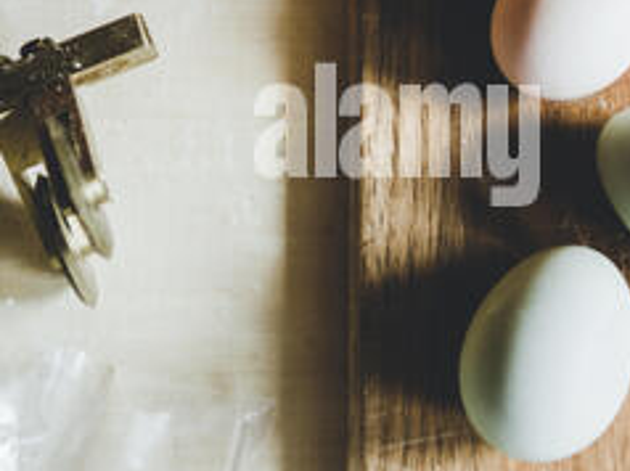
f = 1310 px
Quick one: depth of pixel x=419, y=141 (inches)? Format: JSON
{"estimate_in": 14.8}
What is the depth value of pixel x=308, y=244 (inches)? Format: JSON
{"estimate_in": 15.1}
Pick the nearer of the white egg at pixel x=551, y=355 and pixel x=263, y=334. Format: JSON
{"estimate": "white egg at pixel x=551, y=355"}
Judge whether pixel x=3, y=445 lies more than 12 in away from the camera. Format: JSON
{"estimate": true}
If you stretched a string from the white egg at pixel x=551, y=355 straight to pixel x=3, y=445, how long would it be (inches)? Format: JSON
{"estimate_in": 6.3}
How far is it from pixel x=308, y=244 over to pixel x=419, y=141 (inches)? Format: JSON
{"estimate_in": 1.8}
